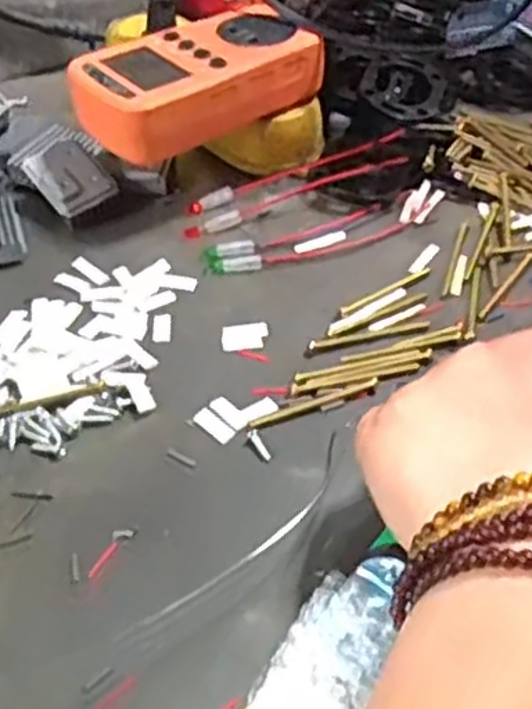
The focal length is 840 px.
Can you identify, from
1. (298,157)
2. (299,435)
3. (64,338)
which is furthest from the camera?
(298,157)

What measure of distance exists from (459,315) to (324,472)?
114 millimetres

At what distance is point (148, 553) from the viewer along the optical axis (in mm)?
291

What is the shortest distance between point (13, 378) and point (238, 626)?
150 millimetres

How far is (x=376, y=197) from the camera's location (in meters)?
0.444

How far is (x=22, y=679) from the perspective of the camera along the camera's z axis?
0.258 meters

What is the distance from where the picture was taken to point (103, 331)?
0.378m

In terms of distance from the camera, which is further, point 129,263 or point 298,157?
point 298,157

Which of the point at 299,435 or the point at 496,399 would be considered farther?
the point at 299,435

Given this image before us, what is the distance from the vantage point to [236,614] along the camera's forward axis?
0.272 metres

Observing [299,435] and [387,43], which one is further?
[387,43]

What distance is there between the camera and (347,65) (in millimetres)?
537

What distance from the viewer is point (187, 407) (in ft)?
1.121

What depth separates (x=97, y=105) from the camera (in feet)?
1.320

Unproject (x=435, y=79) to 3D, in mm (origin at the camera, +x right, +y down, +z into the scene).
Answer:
(107, -173, 524)

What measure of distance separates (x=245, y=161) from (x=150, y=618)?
275mm

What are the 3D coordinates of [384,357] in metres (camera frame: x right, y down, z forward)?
(0.051, 0.001, 0.359)

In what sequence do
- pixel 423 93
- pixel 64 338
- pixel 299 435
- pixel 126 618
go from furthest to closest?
pixel 423 93 > pixel 64 338 > pixel 299 435 > pixel 126 618

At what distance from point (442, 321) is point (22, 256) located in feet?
0.680

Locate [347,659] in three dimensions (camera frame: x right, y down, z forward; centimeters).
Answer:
(2.1, 7.9, 21.9)

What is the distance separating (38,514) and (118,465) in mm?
34

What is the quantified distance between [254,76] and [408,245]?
0.375 feet

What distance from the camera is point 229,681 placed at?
10.10 inches
